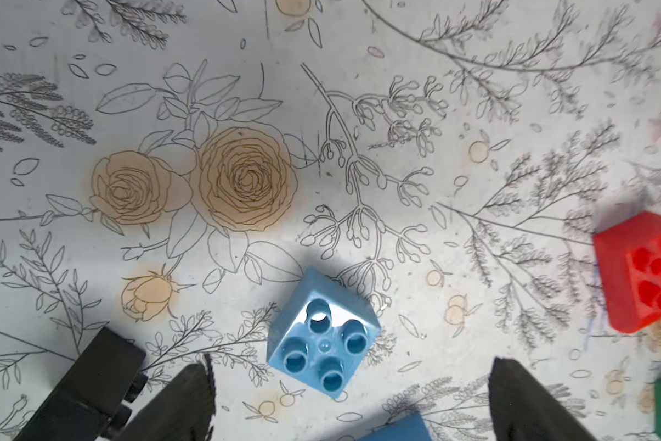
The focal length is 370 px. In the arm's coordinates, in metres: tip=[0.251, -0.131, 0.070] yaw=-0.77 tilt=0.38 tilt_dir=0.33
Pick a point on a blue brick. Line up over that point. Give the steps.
Blue brick: at (326, 325)
Spot straight below the gripper: (325, 299)
Error right in the picture ≈ 0.000 m
Error up in the picture ≈ -0.008 m
Picture right, in the arm's axes = (cos(yaw), sin(yaw)) = (cos(-0.77), sin(-0.77)) = (0.718, -0.696)
Picture up, in the arm's axes = (-sin(yaw), cos(yaw)) = (0.696, 0.718)
Move = error right × picture right + error up × picture up = 0.000 × (0.718, -0.696) + (-0.008) × (0.696, 0.718) = (-0.006, -0.006) m
New position = tip + move = (0.251, -0.131) + (-0.006, -0.006) = (0.245, -0.137) m
Distance to move = √((-0.006)² + (-0.006)²) = 0.008 m
Lined up before the move (within 0.02 m)? 0.008 < 0.02, so yes
